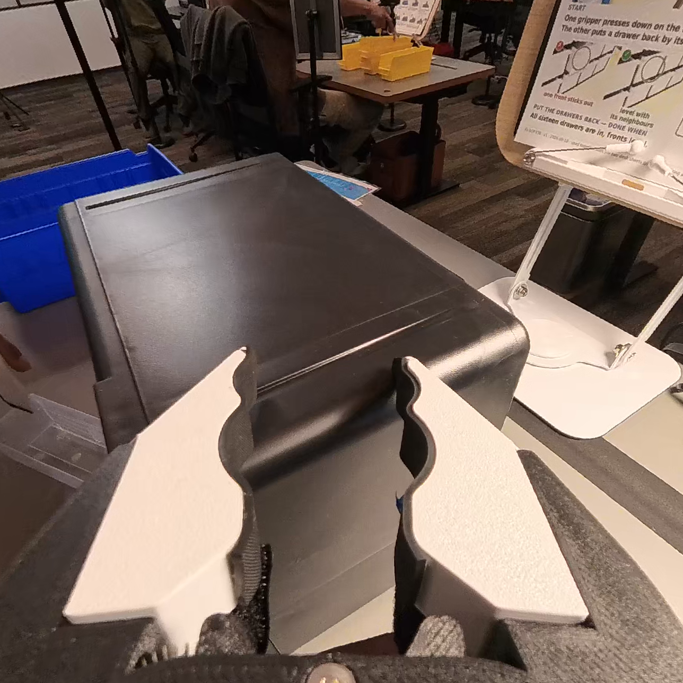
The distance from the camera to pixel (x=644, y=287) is 2.016 metres.
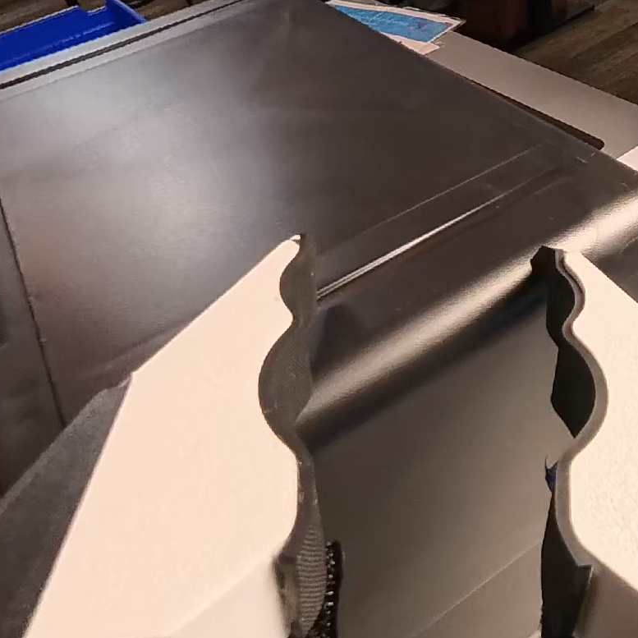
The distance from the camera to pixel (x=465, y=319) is 0.141 metres.
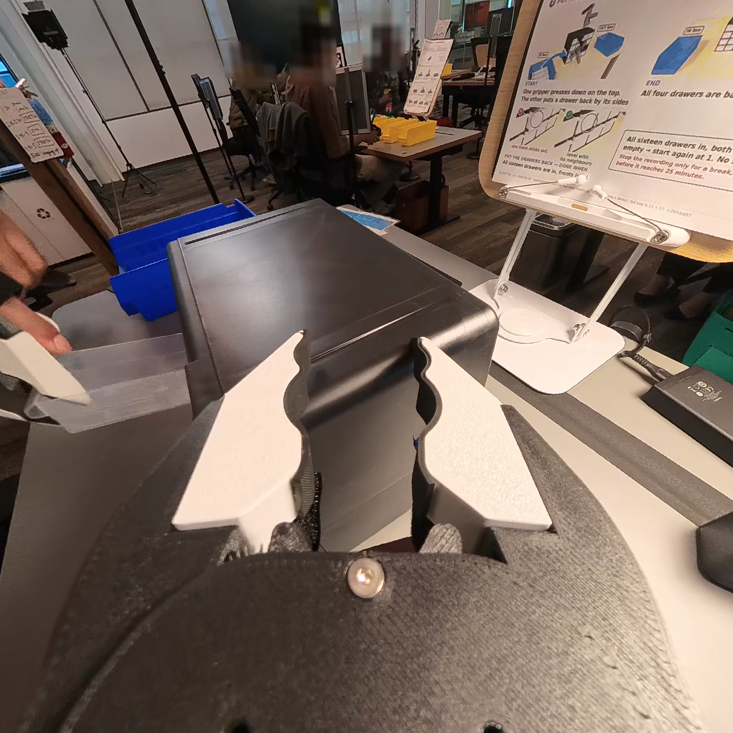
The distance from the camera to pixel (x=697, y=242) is 0.288 metres.
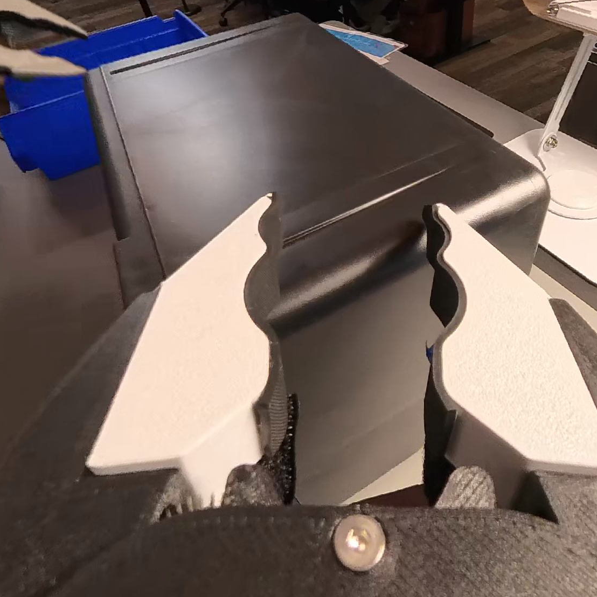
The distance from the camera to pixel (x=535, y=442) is 0.065 metres.
